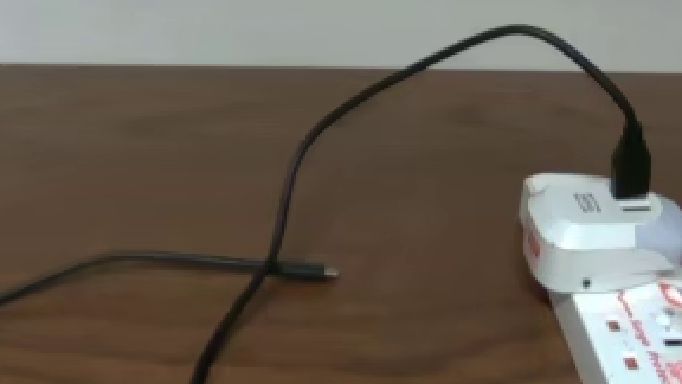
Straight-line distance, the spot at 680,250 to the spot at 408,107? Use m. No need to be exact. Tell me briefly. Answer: About 0.26 meters.
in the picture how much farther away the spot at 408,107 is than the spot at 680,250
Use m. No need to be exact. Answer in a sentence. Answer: The spot at 408,107 sits 0.22 meters further back.
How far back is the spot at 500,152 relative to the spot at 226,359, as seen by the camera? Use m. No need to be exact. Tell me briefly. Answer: Around 0.16 meters deeper.
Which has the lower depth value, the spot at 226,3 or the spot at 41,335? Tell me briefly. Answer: The spot at 41,335.
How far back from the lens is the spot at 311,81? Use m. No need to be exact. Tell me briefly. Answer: 0.60 meters, roughly.
